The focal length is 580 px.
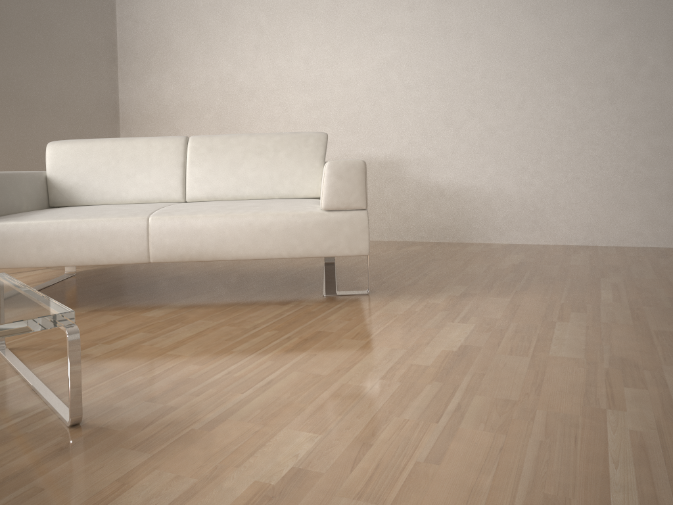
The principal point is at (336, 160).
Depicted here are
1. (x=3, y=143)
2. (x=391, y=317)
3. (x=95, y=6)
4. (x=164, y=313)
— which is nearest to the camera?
(x=391, y=317)

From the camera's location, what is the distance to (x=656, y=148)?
11.3 feet

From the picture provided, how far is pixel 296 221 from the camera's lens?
2.31 metres

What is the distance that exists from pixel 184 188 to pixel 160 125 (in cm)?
225

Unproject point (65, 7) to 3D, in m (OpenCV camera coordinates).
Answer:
(-2.21, -1.24, 4.69)

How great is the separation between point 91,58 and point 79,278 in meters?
2.48

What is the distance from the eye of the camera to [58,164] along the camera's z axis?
9.63 ft

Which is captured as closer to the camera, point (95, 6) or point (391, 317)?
point (391, 317)

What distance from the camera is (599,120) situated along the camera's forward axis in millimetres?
3576

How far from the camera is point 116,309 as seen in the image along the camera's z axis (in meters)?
2.35

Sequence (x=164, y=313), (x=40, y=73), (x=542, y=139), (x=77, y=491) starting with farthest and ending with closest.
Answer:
(x=40, y=73), (x=542, y=139), (x=164, y=313), (x=77, y=491)

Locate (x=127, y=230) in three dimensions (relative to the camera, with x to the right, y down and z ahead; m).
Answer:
(-0.84, 0.28, 2.30)

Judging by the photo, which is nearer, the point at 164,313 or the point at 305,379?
the point at 305,379

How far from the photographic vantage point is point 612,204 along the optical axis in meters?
3.55

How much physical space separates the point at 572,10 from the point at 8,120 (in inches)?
156

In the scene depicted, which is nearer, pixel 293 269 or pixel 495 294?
pixel 495 294

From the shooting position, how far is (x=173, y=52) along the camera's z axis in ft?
16.2

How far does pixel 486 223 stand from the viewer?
386 cm

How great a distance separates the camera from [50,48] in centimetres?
454

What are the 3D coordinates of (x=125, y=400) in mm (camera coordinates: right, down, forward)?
(-516, 587, 1409)

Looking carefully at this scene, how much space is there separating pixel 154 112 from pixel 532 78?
3129 millimetres

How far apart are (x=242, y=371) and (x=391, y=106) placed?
2.81 meters

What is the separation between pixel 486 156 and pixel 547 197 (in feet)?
1.54
